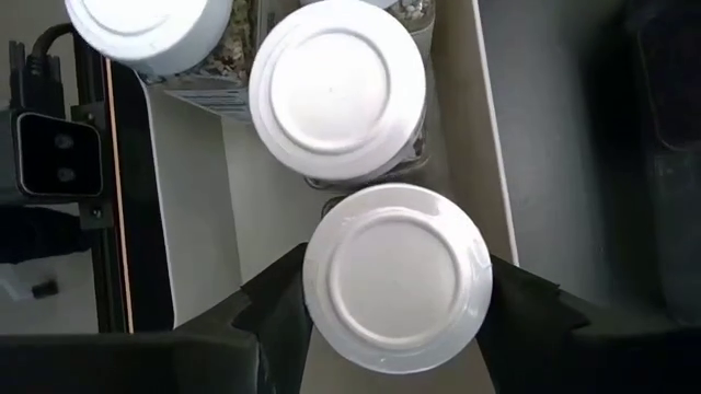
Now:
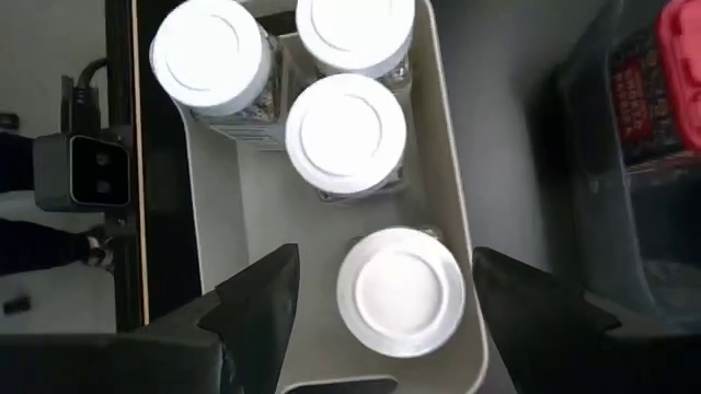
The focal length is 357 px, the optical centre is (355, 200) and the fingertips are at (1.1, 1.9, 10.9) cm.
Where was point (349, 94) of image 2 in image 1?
[343, 29]
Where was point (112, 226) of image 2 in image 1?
[87, 217]
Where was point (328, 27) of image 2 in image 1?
out of view
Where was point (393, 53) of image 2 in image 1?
out of view
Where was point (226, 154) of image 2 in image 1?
[207, 133]
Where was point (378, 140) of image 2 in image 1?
[385, 97]
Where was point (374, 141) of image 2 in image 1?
[378, 100]
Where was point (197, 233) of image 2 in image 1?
[164, 230]
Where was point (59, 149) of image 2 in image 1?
[5, 130]
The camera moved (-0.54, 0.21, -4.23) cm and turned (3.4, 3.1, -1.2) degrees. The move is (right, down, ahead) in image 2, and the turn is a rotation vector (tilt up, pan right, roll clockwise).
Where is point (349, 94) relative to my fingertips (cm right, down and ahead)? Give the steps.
Match in image 1: (343, 29)
Lens distortion: small
Without the rotation = (343, 29) rotated by (-3.4, -3.1, 1.2) degrees = (327, 53)
Disparity in y = 53 − 94 = -41 px
Pixels from centre = 53 − 200 = -147 px
Depth = (focal length × move down − pixels from centre × move ahead) ÷ disparity = (357 × 0.21 − (-147) × (-4.23)) ÷ (-41) = (74.97 − 621.81) ÷ (-41) = -546.84 ÷ (-41) = 13.3 cm
Right of the camera = (x − centre x) × depth ÷ focal length = (349 − 355) × 13.3 ÷ 357 = -0.2 cm
Down from the camera = (y − centre y) × depth ÷ focal length = (94 − 200) × 13.3 ÷ 357 = -3.9 cm
From the fingertips = (right, down, depth) − fingertips = (-0.2, -3.9, 13.3) − (1.1, 1.9, 10.9) = (-1.3, -5.8, 2.4) cm
Between the fingers? no
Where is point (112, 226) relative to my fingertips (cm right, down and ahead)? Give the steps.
Match in image 1: (87, 217)
Lens distortion: small
Without the rotation = (87, 217) rotated by (-3.4, -3.1, 1.2) degrees = (54, 233)
Disparity in x = 54 − 112 = -58 px
Pixels from centre = 54 − 355 = -301 px
Depth = (focal length × move right − pixels from centre × move ahead) ÷ disparity = (357 × (-0.54) − (-301) × (-4.23)) ÷ (-58) = (-192.78 − 1273.23) ÷ (-58) = -1466.01 ÷ (-58) = 25.3 cm
Right of the camera ≈ -17.4 cm
Down from the camera ≈ 1.8 cm
From the fingertips = (right, down, depth) − fingertips = (-17.4, 1.8, 25.3) − (1.1, 1.9, 10.9) = (-18.5, -0.1, 14.4) cm
Between the fingers? no
